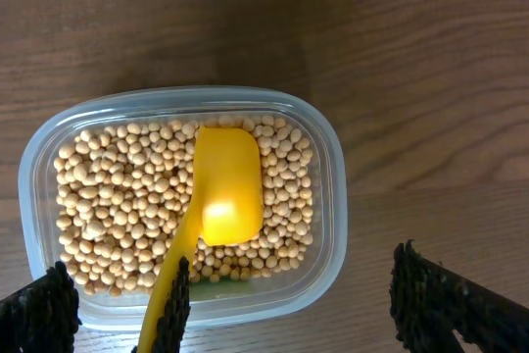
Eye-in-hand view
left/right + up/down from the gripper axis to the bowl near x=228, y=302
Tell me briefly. Go 0.2 centimetres right and 6.1 centimetres down.
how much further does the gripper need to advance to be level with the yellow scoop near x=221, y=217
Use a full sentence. The axial distance from the jaws to the yellow scoop near x=221, y=217 is 5.9 centimetres.
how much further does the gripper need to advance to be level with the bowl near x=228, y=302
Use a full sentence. The axial distance from the jaws to the bowl near x=228, y=302 is 5.4 centimetres.
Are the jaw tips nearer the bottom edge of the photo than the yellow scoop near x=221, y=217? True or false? True.
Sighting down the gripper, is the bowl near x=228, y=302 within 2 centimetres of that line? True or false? False
